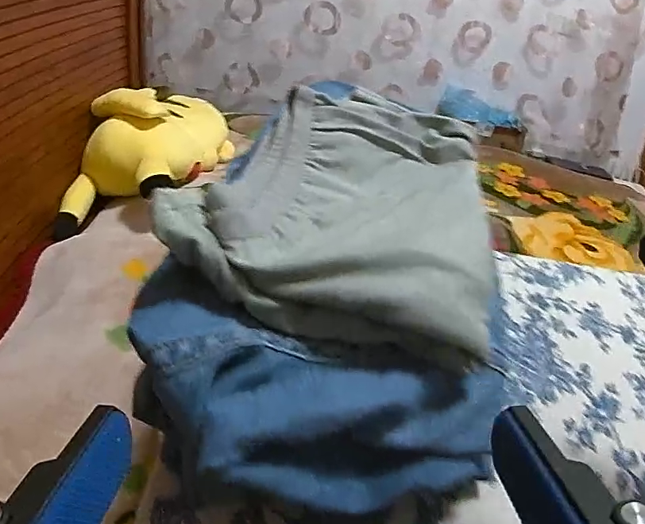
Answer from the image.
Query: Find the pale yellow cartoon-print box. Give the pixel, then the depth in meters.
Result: Not in view
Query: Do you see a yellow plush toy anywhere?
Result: Yep
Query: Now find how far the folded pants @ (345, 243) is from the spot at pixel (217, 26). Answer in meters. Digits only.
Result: 1.98
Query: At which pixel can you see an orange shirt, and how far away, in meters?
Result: Orange shirt not visible
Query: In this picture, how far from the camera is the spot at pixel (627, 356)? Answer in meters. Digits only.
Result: 0.32
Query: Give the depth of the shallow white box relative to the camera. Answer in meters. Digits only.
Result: Shallow white box not found
